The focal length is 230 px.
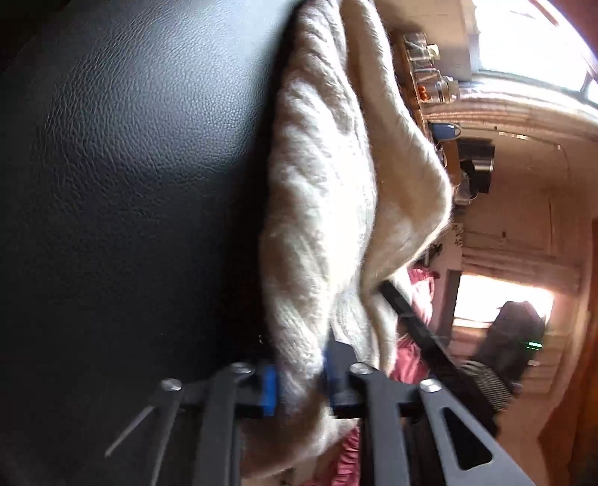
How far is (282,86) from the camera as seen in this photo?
11.9 centimetres

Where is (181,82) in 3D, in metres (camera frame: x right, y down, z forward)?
(-0.058, -0.088, 0.077)

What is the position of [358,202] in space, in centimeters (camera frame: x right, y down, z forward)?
(3.9, -3.8, 14.6)

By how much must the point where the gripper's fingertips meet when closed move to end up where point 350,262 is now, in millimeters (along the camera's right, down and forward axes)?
(31, -33, 8)

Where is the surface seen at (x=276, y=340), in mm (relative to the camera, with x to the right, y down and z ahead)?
(-9, 34, 92)

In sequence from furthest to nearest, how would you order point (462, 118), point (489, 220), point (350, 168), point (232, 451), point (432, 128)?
point (489, 220) > point (432, 128) > point (462, 118) > point (350, 168) > point (232, 451)

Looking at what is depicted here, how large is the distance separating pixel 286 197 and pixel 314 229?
0.020m

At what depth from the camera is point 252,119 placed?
0.391ft

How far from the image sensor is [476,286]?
2.295 m

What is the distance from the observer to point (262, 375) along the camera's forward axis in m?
0.080

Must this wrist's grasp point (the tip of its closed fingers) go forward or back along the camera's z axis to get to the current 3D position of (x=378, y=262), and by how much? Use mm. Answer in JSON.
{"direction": "forward", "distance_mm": 37}

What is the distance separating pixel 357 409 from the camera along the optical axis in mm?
66

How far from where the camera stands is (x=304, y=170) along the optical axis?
10.6 cm

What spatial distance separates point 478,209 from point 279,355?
10.259 ft

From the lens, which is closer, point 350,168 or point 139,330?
point 139,330

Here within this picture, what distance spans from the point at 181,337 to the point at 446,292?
308.4 cm

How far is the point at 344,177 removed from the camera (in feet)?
0.405

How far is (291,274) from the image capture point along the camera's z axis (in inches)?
3.83

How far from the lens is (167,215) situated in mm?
90

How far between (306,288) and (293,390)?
0.148 ft

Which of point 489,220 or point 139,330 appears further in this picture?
point 489,220

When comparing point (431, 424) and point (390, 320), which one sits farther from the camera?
point (390, 320)

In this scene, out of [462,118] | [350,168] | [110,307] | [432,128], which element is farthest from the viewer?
[432,128]

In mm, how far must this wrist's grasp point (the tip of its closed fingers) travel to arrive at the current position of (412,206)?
122

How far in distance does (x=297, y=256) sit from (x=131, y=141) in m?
0.090

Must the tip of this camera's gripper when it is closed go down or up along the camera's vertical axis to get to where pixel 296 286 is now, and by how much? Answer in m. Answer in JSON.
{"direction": "up", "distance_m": 0.023}

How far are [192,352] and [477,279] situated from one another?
3200 mm
